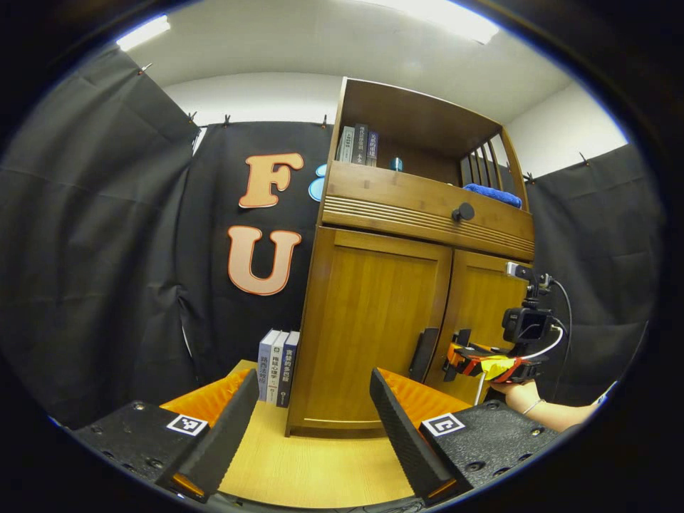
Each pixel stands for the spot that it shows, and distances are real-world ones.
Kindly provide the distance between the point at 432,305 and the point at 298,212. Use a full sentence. The point at 432,305 and the point at 298,212 sit about 66.2 centimeters from each other.
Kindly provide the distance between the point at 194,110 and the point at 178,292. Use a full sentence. The point at 194,110 and the point at 178,292 sit about 110.3 centimeters from each other.
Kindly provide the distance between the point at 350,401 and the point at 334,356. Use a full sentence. The point at 350,401 and the point at 334,356 sit about 14.4 centimeters from each other.
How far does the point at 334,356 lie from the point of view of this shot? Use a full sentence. The range from the camera to the point at 334,356 is 39.7 centimeters.
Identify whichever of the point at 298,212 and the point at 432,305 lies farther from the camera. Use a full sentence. Of the point at 298,212 and the point at 432,305, the one farther from the camera is the point at 298,212.
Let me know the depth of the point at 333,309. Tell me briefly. The point at 333,309 sits 39.9 centimeters from the camera.
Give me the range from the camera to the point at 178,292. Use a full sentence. The distance between the lens and the point at 178,292 is 79.3 centimeters.
